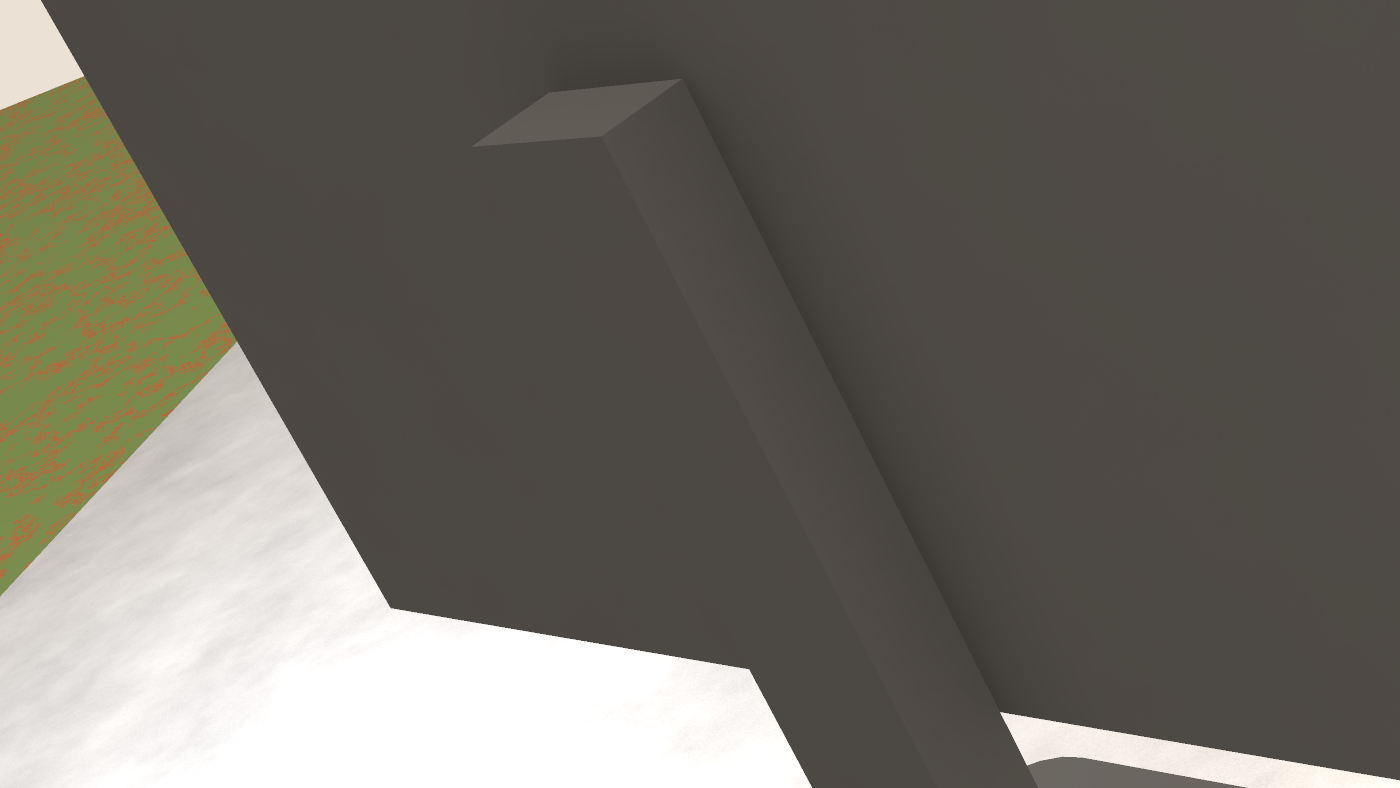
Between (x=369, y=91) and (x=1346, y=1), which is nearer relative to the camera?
(x=1346, y=1)

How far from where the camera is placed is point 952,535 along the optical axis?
0.699m

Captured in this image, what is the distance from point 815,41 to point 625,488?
0.681ft

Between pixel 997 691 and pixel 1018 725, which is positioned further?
pixel 1018 725

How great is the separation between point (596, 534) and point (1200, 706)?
220 mm

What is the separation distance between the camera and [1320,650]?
24.44 inches

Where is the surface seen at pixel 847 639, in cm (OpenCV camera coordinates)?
(3.4, 5.7, 70.6)

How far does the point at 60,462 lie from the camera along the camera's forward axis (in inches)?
168.78

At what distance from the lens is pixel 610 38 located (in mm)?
684

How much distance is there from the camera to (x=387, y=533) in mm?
941

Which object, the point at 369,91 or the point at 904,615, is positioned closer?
the point at 904,615

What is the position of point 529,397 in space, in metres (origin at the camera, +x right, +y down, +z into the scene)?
(-0.046, 0.001, 0.816)

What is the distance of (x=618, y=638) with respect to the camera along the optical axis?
2.829 ft

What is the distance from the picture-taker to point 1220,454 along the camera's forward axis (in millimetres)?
608

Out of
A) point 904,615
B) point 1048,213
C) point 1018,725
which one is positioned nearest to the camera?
point 1048,213

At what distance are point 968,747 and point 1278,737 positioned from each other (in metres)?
0.094

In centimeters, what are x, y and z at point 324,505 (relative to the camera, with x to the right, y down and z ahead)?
(-17.7, 5.2, 143.9)

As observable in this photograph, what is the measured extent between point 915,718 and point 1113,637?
0.060 metres

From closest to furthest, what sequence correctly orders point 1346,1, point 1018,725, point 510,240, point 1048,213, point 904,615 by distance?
point 1346,1 < point 1048,213 < point 904,615 < point 510,240 < point 1018,725

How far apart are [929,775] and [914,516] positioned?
0.062m

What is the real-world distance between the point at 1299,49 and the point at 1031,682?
226 mm

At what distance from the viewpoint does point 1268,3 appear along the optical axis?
0.524 metres

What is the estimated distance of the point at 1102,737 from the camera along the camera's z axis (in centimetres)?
91.7
